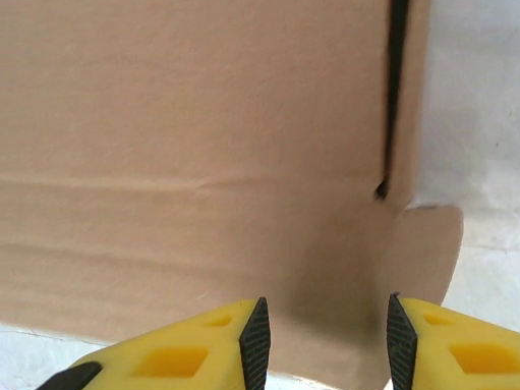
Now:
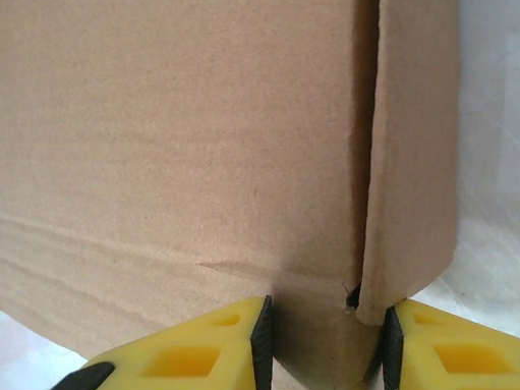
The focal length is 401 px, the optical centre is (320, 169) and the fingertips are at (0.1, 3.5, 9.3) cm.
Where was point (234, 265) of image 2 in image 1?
[246, 182]
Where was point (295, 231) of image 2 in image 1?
[323, 140]
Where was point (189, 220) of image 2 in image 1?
[192, 143]
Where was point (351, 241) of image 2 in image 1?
[380, 142]
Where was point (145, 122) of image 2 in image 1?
[139, 44]
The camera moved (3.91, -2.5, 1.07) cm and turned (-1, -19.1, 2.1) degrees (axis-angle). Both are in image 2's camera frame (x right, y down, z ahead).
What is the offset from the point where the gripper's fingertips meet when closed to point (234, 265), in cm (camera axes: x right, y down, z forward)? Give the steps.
Match in image 1: (246, 182)
Lens distortion: small
With the camera's turn undone = (246, 182) rotated by (1, 19.1, -2.1) degrees = (381, 175)
Parallax in x = 381 - 234 = 147 px
Pixels from centre = 381 - 320 = 61 px
Depth = (focal length * move right - pixels from centre * move ahead) / parallax = (401 * 3.91 - 61 * 1.07) / 147 = (1567.91 - 65.27) / 147 = 1502.64 / 147 = 10.2 cm
Right of the camera = (x - centre x) * depth / focal length = (234 - 320) * 10.2 / 401 = -2.2 cm
Down from the camera = (y - centre y) * depth / focal length = (265 - 169) * 10.2 / 401 = 2.4 cm
From the fingertips = (right, down, depth) - fingertips = (-2.2, 2.4, 10.2) - (0.1, 3.5, 9.3) = (-2.3, -1.1, 0.9) cm
Between the fingers? maybe
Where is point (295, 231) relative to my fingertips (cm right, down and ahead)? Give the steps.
Match in image 1: (323, 140)
Lens distortion: small
With the camera's turn undone = (323, 140) rotated by (1, 19.1, -2.1) degrees = (461, 128)
Parallax in x = 461 - 295 = 166 px
Pixels from centre = 461 - 320 = 141 px
Depth = (focal length * move right - pixels from centre * move ahead) / parallax = (401 * 3.91 - 141 * 1.07) / 166 = (1567.91 - 150.87) / 166 = 1417.04 / 166 = 8.5 cm
Right of the camera = (x - centre x) * depth / focal length = (295 - 320) * 8.5 / 401 = -0.5 cm
Down from the camera = (y - centre y) * depth / focal length = (231 - 169) * 8.5 / 401 = 1.3 cm
From the fingertips = (right, down, depth) - fingertips = (-0.5, 1.3, 8.5) - (0.1, 3.5, 9.3) = (-0.6, -2.2, -0.8) cm
Between the fingers? no
